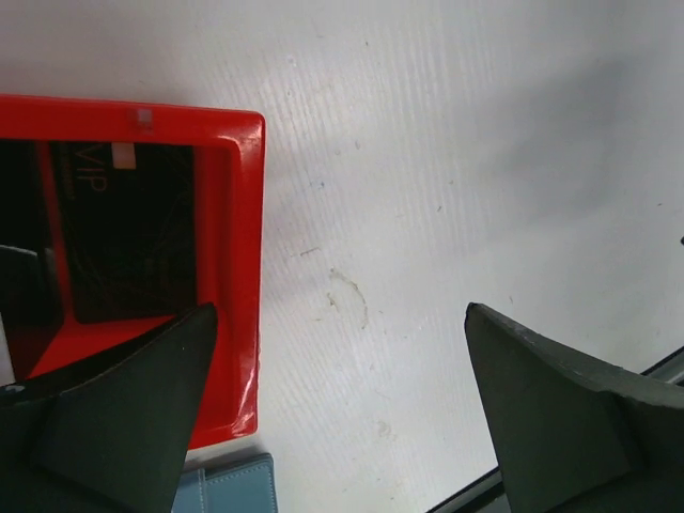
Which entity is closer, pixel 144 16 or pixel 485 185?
pixel 144 16

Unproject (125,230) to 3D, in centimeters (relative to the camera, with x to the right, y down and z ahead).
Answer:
(-10.0, -1.5, 18.9)

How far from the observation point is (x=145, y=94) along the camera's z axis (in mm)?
175

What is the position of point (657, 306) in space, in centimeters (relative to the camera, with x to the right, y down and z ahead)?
(29.2, 4.0, 38.7)

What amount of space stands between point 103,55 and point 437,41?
156 millimetres

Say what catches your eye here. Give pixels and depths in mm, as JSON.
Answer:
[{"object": "dark card", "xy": [129, 245], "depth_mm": 192}]

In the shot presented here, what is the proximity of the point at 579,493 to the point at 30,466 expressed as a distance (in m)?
0.093

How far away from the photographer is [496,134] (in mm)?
250

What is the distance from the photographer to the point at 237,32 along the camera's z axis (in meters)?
0.180

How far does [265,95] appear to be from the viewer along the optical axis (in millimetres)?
193

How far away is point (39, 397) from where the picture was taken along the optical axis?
0.068 m

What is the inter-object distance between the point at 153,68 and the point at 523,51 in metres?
0.197

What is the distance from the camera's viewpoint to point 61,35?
15.8cm

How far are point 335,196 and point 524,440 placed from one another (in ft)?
0.506

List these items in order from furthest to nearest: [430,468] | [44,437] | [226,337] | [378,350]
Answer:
1. [430,468]
2. [378,350]
3. [226,337]
4. [44,437]

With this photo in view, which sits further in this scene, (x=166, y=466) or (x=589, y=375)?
(x=166, y=466)

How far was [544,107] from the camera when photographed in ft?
0.843

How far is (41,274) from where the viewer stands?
6.61 inches
